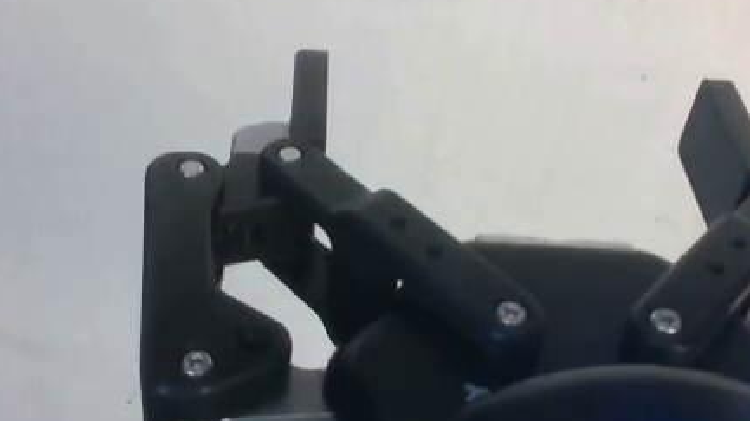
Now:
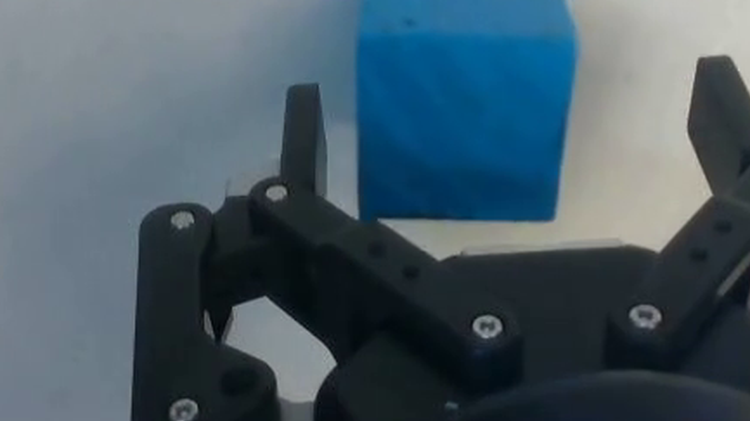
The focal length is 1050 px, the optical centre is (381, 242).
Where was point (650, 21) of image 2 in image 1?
out of view
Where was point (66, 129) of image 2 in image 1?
out of view
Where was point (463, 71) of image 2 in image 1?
out of view
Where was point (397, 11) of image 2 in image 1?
out of view
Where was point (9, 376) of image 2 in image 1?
out of view
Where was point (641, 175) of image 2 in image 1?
out of view
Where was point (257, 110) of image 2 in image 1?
out of view
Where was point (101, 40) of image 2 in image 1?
out of view
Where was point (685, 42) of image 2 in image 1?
out of view
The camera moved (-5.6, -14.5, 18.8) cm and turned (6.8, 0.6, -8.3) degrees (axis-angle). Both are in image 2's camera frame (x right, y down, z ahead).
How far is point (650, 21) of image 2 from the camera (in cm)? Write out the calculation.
Same point in image 1: out of view, so can't triangulate
Depth by eye ~ 28.0 cm
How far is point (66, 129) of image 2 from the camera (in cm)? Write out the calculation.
Same point in image 1: out of view, so can't triangulate
Depth by eye ~ 30.2 cm
